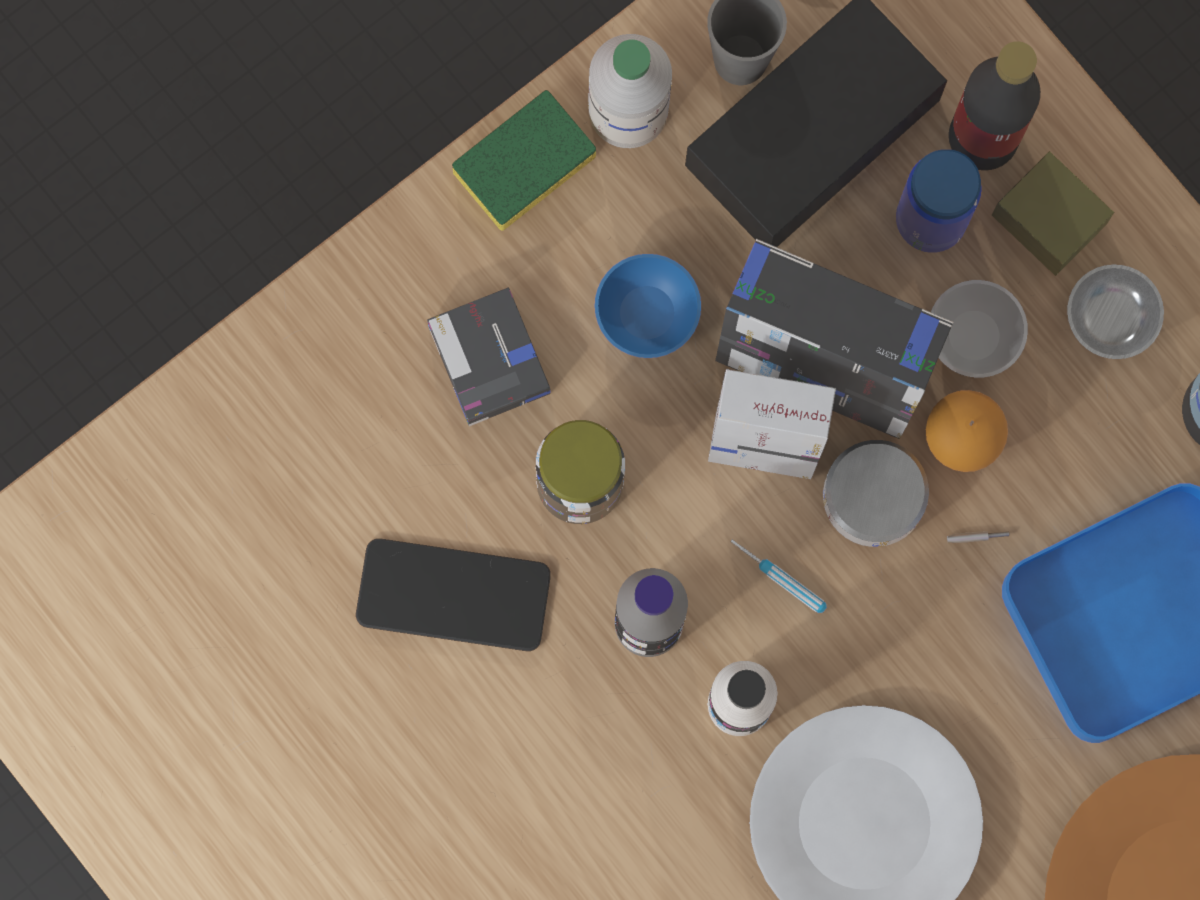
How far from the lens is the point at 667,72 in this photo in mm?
2952

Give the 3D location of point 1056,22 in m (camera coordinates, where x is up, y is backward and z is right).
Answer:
(0.458, -3.895, 0.489)

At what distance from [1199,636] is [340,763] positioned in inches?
28.04

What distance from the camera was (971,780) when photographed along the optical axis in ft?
9.68

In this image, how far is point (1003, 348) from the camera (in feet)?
9.93

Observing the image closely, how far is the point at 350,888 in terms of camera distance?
295.1cm

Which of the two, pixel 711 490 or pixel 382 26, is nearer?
pixel 711 490

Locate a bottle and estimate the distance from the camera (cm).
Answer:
(650, 612), 281.3 cm

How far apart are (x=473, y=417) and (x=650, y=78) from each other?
0.31 meters

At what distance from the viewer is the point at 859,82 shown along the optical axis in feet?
9.86

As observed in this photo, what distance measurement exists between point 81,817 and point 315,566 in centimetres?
27.9

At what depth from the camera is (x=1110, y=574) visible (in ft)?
9.84

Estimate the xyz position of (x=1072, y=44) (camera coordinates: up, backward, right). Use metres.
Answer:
(0.434, -3.891, 0.505)

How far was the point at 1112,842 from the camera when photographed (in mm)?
2955

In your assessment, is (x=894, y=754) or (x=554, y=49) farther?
(x=554, y=49)

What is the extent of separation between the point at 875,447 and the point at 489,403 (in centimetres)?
31.9

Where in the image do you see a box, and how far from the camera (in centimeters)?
(831, 337), 282.0 centimeters

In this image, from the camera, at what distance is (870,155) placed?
3022 mm

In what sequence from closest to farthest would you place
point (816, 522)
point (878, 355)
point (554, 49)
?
point (878, 355), point (816, 522), point (554, 49)
